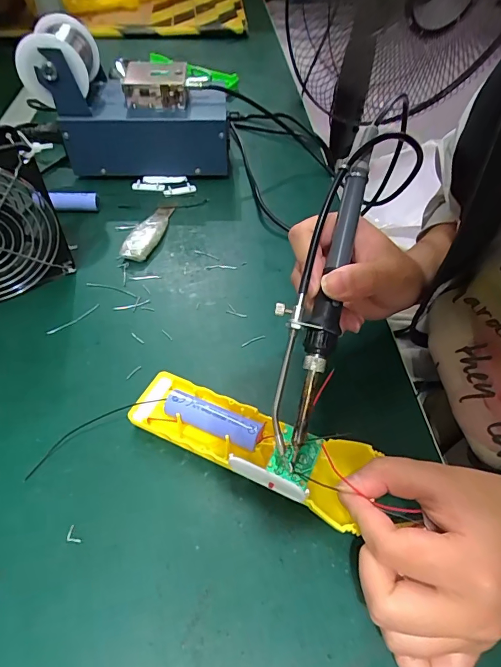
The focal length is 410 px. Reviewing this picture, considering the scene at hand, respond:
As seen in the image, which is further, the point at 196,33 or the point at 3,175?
the point at 196,33

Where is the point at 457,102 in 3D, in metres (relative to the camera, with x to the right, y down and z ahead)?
(0.348, -0.387, 0.693)

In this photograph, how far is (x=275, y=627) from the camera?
21.9 cm

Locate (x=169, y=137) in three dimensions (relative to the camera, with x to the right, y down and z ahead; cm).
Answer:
(-8.9, -21.5, 45.3)

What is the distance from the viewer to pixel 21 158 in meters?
0.297

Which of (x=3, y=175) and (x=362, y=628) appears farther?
(x=3, y=175)

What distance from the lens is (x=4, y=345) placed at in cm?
32.8

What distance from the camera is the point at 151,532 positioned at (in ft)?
0.807

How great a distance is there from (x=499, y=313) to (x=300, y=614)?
222 mm

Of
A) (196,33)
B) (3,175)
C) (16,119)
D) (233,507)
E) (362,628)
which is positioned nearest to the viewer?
(362,628)

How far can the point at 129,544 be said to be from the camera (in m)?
0.241

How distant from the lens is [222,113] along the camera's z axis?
0.443 m

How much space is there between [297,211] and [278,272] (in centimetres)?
10.6

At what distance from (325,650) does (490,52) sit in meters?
0.823

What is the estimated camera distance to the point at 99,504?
10.07 inches

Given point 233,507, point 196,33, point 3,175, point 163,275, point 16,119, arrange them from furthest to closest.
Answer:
1. point 196,33
2. point 16,119
3. point 163,275
4. point 3,175
5. point 233,507

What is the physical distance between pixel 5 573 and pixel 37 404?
10.8 centimetres

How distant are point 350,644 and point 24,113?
0.676 m

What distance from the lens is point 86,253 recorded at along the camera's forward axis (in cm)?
40.5

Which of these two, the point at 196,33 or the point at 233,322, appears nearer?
the point at 233,322

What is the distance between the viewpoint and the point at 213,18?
82.8 centimetres

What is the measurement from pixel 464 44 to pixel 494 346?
1.715ft

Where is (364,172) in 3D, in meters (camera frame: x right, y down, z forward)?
(0.071, -0.100, 0.257)
